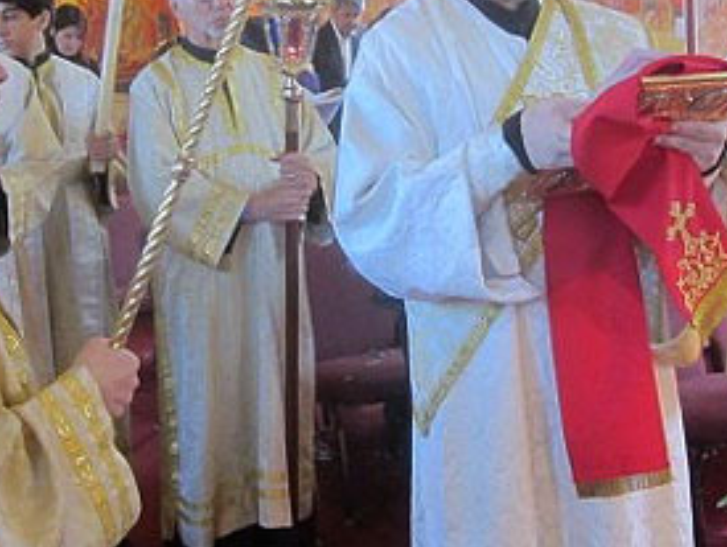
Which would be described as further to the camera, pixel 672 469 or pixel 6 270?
pixel 6 270

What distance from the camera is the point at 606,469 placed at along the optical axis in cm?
236

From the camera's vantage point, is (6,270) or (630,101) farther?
(6,270)

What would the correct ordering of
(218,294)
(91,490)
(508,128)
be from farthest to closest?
(218,294)
(508,128)
(91,490)

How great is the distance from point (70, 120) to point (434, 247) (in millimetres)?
3006

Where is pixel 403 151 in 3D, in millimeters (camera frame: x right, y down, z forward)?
(75, -229, 2494)

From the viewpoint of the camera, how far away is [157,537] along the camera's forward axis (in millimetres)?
4907

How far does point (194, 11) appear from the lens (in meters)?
4.20

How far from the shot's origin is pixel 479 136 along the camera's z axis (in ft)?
7.66

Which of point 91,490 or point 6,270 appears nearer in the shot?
point 91,490

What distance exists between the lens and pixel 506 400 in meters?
2.46

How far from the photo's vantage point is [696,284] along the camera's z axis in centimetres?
229

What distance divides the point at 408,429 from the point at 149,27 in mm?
6701

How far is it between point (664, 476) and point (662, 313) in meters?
0.30

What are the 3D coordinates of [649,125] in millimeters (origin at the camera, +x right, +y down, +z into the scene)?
(444, -231, 2068)

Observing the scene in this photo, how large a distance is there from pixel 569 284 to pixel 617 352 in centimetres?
15

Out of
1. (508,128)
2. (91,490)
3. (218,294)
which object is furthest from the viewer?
(218,294)

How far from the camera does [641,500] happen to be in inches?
98.0

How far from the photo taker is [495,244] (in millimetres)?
2414

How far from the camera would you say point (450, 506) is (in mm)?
2500

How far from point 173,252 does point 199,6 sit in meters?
0.80

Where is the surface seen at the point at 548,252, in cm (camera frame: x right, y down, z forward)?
(33, -4, 241)

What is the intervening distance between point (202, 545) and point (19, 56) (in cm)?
188
